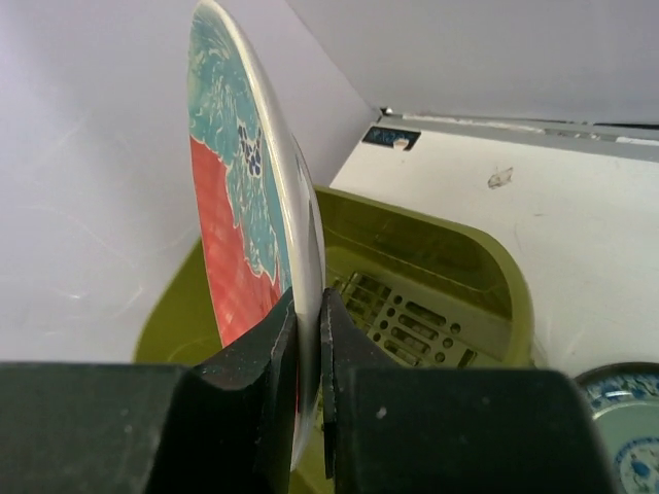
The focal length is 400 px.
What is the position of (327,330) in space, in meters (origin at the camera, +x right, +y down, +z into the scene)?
(0.000, 0.019, 0.100)

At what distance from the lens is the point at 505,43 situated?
42.2cm

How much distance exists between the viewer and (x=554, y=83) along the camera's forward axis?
0.43 meters

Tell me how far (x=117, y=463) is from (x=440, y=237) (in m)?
0.28

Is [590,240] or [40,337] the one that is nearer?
[590,240]

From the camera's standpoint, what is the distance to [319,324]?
4.55 inches

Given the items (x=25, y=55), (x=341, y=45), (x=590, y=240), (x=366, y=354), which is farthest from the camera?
(x=341, y=45)

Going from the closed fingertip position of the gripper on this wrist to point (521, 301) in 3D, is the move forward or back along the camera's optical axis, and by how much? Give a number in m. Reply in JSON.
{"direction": "forward", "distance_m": 0.069}

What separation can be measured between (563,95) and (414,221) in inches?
11.24

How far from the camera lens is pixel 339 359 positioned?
0.267 feet

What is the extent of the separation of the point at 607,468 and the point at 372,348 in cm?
6.1

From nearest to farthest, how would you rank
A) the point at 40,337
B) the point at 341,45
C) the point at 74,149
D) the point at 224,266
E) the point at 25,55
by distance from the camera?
the point at 224,266 < the point at 25,55 < the point at 74,149 < the point at 40,337 < the point at 341,45

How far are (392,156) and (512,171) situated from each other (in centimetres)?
18.6

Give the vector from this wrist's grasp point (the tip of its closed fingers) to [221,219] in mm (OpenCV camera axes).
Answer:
(-66, -39, 121)

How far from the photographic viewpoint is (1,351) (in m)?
0.50

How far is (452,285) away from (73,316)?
48.9cm

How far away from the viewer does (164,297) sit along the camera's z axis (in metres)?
0.47

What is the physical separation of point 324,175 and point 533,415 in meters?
0.68

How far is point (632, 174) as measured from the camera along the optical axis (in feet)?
1.24

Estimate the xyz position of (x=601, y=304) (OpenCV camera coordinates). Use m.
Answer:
(0.233, 0.044, 0.341)

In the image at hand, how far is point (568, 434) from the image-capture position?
0.03 meters

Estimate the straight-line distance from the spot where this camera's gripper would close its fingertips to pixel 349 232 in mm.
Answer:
300

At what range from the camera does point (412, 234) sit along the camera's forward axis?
322mm

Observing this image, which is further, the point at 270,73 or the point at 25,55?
the point at 270,73

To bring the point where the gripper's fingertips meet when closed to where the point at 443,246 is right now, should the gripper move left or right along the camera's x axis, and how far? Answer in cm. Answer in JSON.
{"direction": "right", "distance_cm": 9.1}

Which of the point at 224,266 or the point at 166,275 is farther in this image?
the point at 166,275

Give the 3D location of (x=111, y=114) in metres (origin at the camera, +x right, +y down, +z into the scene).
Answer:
(-0.264, -0.168, 0.484)
